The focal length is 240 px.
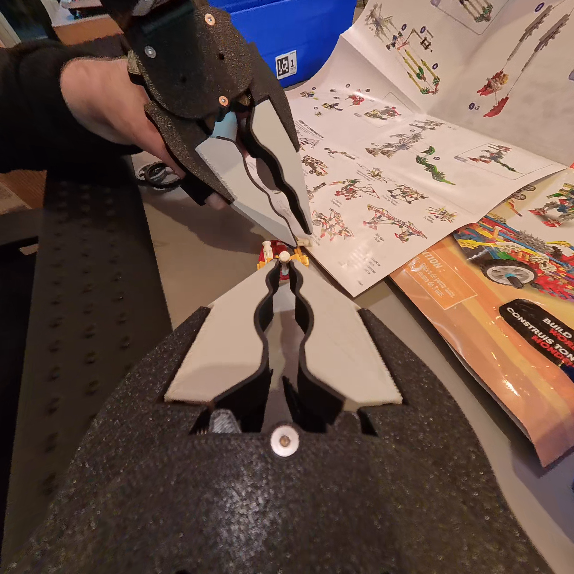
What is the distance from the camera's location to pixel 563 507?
0.417 feet

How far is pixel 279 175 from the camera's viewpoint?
0.187m

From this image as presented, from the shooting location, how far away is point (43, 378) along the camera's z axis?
6.46 inches

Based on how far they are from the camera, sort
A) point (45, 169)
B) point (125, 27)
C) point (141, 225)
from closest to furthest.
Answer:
1. point (125, 27)
2. point (141, 225)
3. point (45, 169)

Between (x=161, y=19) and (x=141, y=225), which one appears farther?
(x=141, y=225)

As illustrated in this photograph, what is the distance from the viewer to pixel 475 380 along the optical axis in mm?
162

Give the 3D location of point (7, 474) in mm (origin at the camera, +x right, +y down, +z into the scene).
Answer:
(-215, 144, 185)

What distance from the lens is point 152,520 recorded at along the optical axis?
0.133 ft

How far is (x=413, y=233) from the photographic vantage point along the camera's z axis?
20.9 cm

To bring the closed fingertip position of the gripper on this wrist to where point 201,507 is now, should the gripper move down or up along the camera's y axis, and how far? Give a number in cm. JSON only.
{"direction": "down", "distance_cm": 5.3}

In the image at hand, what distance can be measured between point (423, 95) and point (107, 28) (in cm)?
73.4

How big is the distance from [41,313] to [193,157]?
0.570 feet

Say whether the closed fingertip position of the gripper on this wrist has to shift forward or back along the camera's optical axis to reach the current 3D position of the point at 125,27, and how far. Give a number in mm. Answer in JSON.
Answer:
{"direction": "back", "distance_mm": 18}

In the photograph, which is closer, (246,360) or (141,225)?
(246,360)

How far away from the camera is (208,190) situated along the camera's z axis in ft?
0.620

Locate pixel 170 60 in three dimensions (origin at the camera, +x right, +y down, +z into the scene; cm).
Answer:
(-6.9, -13.4, 14.3)

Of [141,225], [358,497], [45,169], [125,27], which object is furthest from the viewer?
[45,169]

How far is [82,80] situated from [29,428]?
23.4 cm

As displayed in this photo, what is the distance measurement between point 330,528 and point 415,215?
0.773ft

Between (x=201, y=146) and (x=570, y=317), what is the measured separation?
0.281m

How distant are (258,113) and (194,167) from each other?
0.202 feet

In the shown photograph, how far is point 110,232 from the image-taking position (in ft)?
0.776

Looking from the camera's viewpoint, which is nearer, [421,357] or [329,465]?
[329,465]

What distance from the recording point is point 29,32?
2.733 m

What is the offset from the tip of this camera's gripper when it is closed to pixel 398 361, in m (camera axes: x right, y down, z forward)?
(0.034, 0.038, -0.079)

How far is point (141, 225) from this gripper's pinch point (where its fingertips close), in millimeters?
191

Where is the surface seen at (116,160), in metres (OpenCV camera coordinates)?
(-0.220, -0.163, 0.310)
